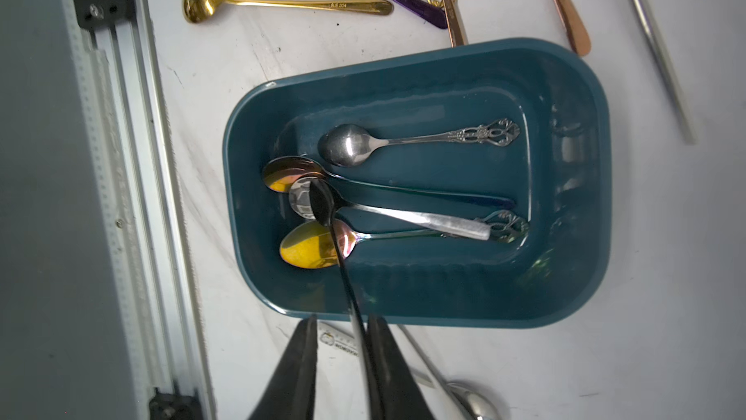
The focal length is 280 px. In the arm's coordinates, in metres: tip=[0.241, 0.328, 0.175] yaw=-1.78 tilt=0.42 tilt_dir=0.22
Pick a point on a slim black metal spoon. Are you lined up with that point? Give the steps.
Slim black metal spoon: pixel (322, 203)
Where the gripper would land: (375, 220)
Offset right in the image ≈ -0.046 m
Offset up in the image ≈ 0.016 m
Image right, in the arm's axes = (cos(yaw), sin(yaw)) = (cos(-1.78), sin(-1.78)) = (-0.208, -0.978)
Image up, in the arm's axes = (-sin(yaw), cos(yaw)) = (0.978, -0.208)
Move = offset right · image right + offset up · image up = -0.046 · (-0.208, -0.978) + 0.016 · (0.978, -0.208) = (0.025, 0.042) m
Goal = tip + move = (0.241, 0.328) + (0.025, 0.042) = (0.266, 0.370) m
Length of the move = √(0.025² + 0.042²) = 0.049 m
Lined up (within 0.02 m)? 0.049 ≥ 0.02, so no
